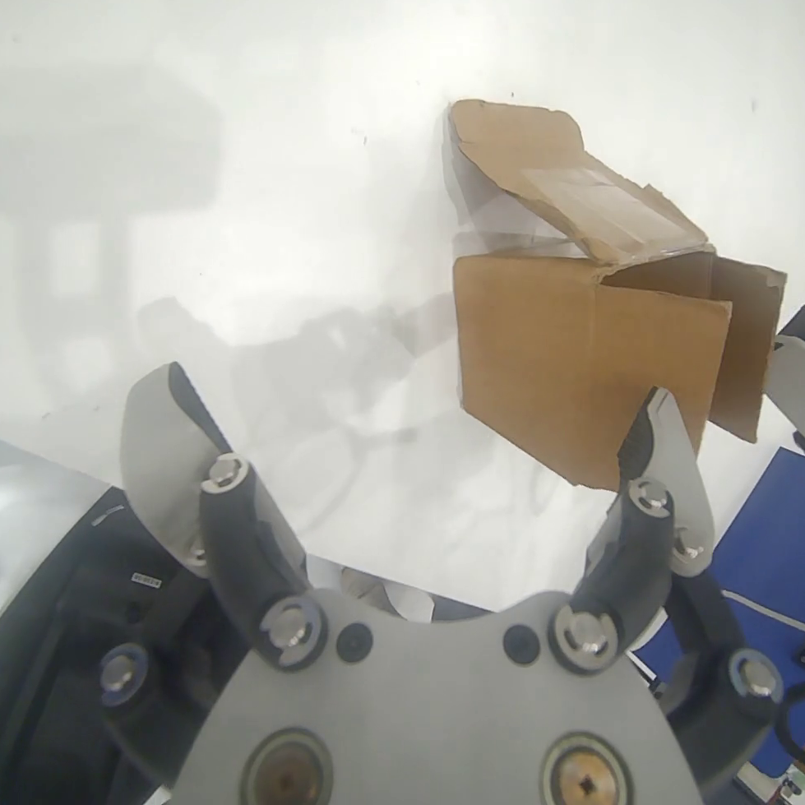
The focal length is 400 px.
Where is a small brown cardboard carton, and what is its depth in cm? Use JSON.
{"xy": [564, 343], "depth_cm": 13.6}
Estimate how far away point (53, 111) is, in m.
0.103
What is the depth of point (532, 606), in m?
0.065
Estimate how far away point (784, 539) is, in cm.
53.8
